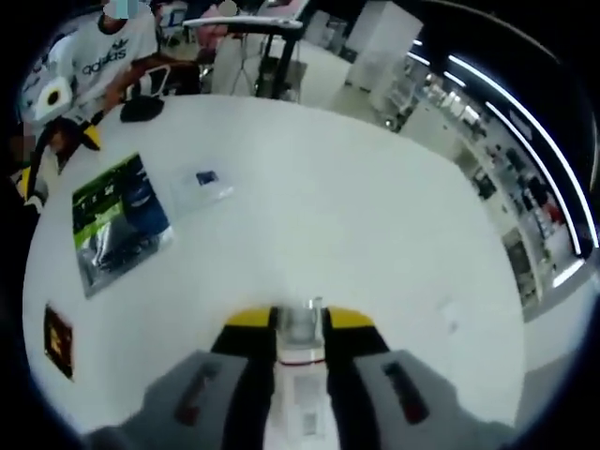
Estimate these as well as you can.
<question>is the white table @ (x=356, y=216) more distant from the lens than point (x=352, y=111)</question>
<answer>no</answer>
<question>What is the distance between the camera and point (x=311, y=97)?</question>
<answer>158.8 centimeters</answer>
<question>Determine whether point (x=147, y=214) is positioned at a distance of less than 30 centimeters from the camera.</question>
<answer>yes</answer>
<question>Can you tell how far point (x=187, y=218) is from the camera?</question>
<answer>16.9 centimeters</answer>
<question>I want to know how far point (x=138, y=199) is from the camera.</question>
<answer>15.6 centimeters</answer>
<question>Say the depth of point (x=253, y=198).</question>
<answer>20.5 centimeters</answer>
